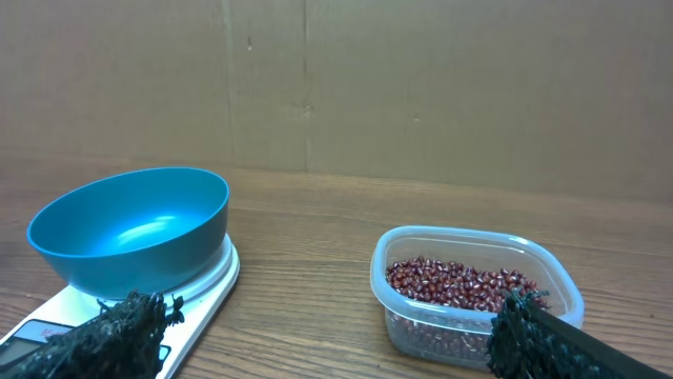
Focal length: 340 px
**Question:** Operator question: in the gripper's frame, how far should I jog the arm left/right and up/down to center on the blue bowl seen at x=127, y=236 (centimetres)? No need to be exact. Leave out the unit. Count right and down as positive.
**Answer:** -23, 13

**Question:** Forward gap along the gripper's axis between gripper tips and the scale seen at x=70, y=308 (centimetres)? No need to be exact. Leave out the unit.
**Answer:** 16

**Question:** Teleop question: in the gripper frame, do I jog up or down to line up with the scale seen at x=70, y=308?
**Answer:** down

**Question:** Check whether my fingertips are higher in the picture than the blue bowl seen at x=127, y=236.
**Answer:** no

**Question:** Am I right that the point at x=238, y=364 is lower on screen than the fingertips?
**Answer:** yes

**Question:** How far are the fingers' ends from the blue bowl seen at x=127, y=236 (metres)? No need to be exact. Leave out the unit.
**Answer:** 0.36

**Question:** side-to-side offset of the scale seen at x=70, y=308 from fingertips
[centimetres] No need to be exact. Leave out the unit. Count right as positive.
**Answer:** -24

